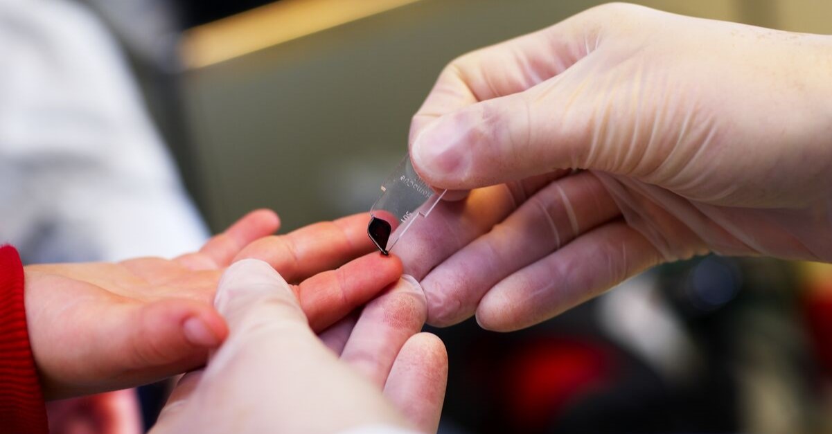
> I'd like the distance from the camera to the clear cuvette holder. Answer in centimetres.
20.8 cm
